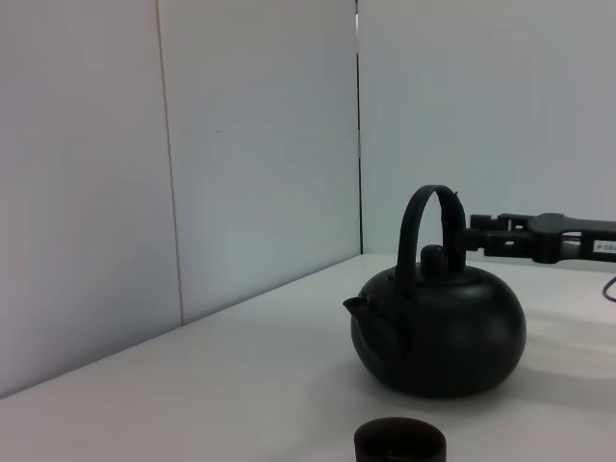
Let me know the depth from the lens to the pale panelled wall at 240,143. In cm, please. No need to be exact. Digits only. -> 72
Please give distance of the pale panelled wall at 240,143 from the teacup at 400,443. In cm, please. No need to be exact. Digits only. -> 46
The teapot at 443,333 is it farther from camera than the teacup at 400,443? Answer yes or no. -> Yes.
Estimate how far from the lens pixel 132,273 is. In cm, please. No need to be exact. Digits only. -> 61
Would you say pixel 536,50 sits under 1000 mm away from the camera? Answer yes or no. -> Yes.
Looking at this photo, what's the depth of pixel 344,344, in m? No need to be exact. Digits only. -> 0.57
